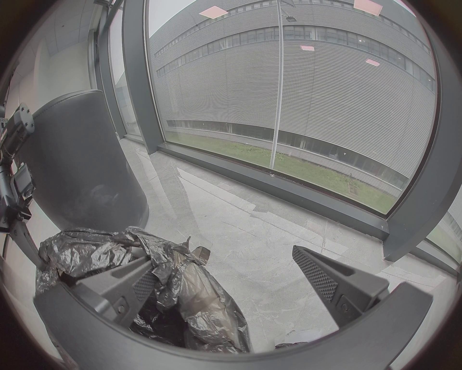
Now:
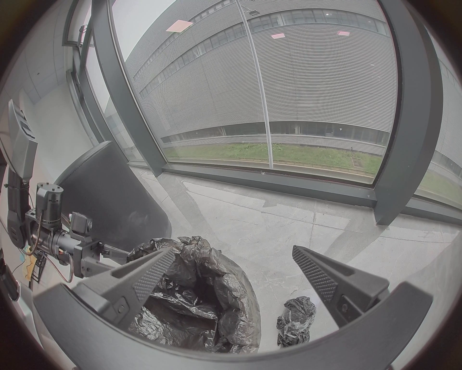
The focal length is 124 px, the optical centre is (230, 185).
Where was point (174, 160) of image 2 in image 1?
[172, 140]
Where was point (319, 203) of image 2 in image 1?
[330, 224]
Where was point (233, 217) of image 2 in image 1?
[226, 220]
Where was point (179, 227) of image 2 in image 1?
[158, 218]
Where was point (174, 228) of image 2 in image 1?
[152, 217]
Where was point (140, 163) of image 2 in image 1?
[136, 137]
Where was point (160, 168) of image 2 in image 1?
[156, 146]
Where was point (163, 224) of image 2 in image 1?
[138, 210]
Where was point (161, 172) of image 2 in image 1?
[155, 151]
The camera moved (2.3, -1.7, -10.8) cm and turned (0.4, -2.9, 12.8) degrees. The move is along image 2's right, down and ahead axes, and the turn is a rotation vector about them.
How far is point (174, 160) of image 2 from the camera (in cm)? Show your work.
In image 1: (172, 140)
Lens distortion: too large to triangulate
Depth ≈ 96.2 cm
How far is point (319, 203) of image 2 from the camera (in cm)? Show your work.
In image 1: (330, 224)
Lens distortion: too large to triangulate
Depth ≈ 43.4 cm
